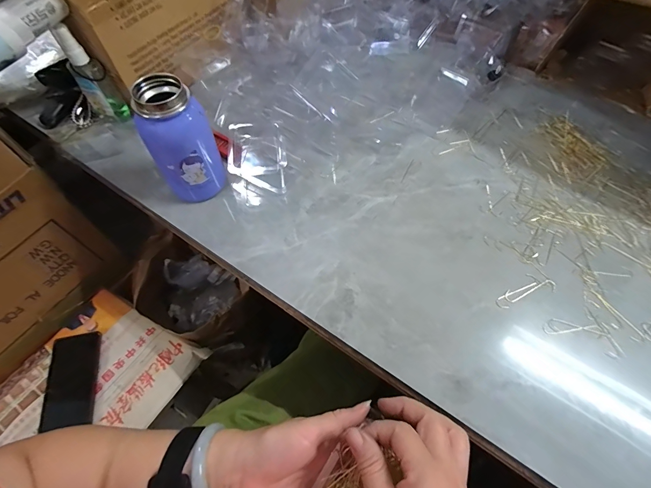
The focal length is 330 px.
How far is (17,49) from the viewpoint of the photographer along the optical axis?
374 mm

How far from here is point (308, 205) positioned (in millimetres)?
444

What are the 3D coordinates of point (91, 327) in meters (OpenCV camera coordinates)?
(-0.447, 0.158, 0.630)

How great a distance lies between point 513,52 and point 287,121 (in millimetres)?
458

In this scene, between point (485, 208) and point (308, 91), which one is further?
point (308, 91)

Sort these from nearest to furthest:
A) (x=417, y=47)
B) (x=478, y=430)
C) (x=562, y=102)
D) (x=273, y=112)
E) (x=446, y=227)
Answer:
(x=478, y=430) → (x=446, y=227) → (x=273, y=112) → (x=562, y=102) → (x=417, y=47)

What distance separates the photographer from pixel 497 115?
543 millimetres

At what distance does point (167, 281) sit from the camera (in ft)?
2.374

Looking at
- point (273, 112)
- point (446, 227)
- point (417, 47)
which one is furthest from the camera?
point (417, 47)

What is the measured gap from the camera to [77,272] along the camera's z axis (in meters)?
0.641

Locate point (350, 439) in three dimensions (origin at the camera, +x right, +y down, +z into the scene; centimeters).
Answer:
(1.9, 15.1, 25.6)

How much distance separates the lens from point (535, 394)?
326 millimetres

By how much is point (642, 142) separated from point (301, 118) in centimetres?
53.9

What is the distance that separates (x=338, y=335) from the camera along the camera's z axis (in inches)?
13.96

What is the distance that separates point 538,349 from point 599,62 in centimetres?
54.3

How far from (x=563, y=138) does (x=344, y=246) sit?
0.393m

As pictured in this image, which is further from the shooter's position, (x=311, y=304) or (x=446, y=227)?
(x=446, y=227)

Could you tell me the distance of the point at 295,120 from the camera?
1.639 feet

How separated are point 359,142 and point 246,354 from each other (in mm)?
789

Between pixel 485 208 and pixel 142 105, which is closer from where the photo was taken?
pixel 142 105

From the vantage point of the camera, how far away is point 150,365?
59.3cm

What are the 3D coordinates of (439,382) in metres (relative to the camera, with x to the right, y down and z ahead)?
(0.114, 0.139, 0.331)

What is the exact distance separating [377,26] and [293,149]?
0.978 ft
